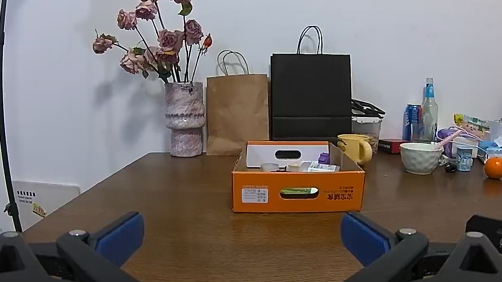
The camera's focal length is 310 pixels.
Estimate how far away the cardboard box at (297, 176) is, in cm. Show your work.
Real size: about 22.2 cm
Edges: (232, 176), (364, 176)
Size in pixels = 364 - 232 = 132 px
Depth = focal length * real size / size in pixels = 310 * 22.2 / 132 = 52.1 cm
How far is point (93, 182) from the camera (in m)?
1.152
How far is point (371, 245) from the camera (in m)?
0.111
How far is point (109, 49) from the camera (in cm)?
107.0
